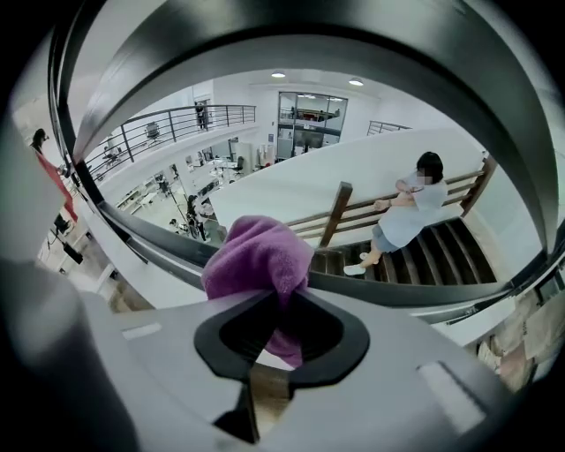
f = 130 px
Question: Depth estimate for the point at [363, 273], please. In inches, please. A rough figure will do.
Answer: 61 in

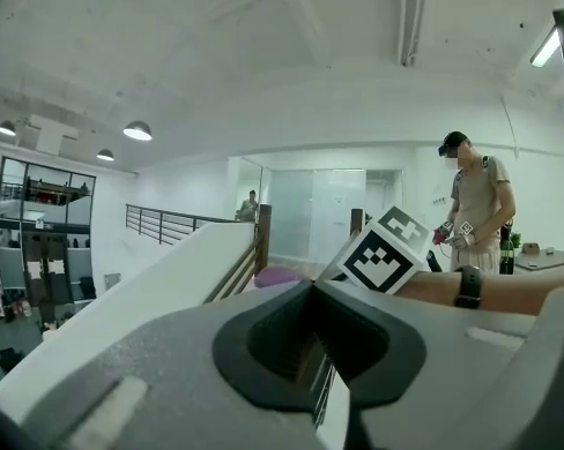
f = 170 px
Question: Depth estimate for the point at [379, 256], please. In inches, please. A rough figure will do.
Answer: 6 in

